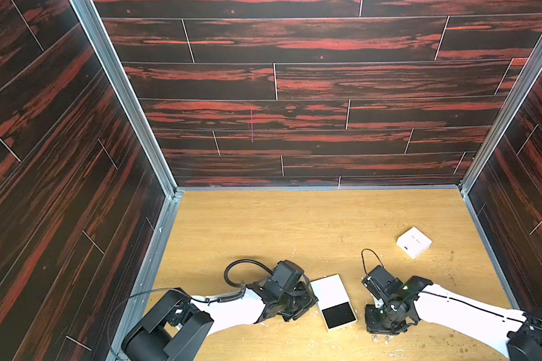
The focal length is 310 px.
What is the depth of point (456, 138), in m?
1.076
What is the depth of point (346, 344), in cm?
85.1
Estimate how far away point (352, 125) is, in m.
1.021
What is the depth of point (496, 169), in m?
1.075
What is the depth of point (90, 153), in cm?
79.8
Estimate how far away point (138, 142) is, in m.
1.040
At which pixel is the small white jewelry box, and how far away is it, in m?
(413, 243), 1.030 m
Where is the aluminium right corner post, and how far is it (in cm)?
(515, 98), 93.1 cm
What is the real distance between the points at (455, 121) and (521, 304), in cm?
62.2
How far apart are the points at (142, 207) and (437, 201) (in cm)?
108.0
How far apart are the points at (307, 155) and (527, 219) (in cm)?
71.8
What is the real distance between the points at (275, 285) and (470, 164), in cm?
90.7
